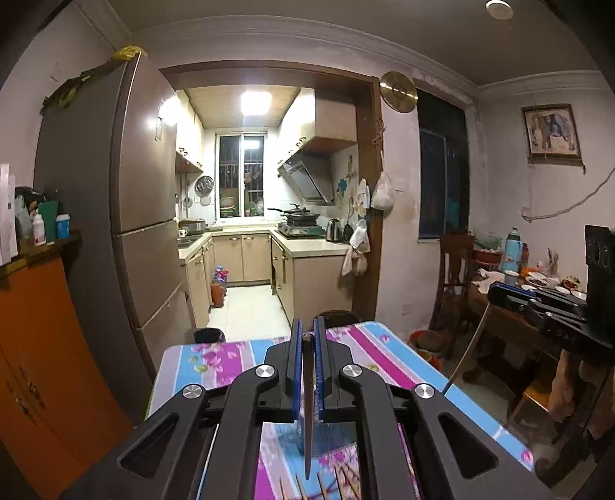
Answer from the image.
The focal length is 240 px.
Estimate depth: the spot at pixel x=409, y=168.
152.5cm.

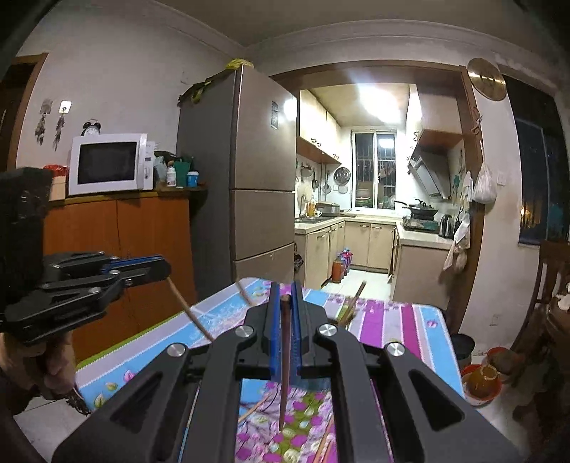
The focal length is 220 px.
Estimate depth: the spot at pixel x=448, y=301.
136.1cm.

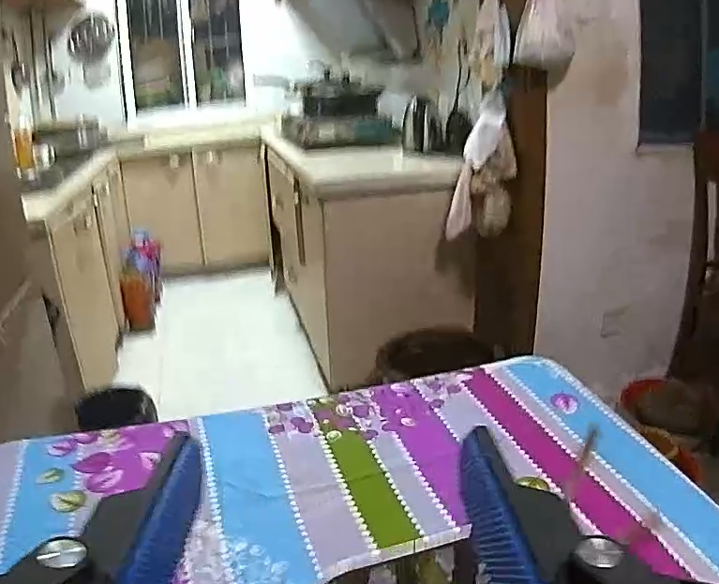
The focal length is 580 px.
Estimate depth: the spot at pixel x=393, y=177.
168.6cm.

